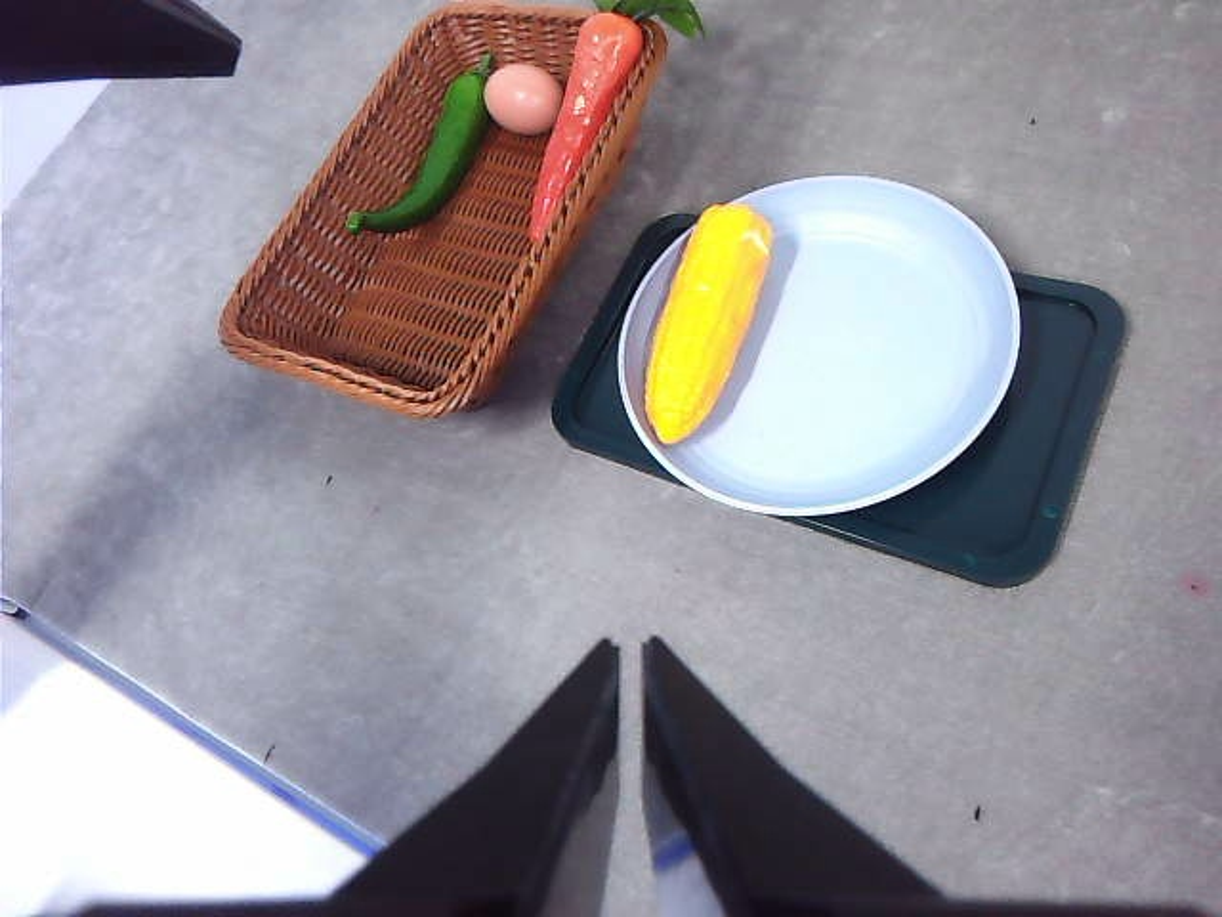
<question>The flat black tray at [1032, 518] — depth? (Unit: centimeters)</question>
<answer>39 centimeters</answer>
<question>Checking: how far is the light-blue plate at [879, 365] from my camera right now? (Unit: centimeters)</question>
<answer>44 centimeters</answer>
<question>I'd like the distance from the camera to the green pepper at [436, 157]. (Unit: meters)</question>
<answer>0.56 meters</answer>
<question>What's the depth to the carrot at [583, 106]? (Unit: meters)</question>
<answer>0.50 meters</answer>
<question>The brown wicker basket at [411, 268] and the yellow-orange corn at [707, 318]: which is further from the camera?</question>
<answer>The brown wicker basket</answer>
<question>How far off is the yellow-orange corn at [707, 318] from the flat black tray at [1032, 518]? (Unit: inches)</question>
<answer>7 inches</answer>
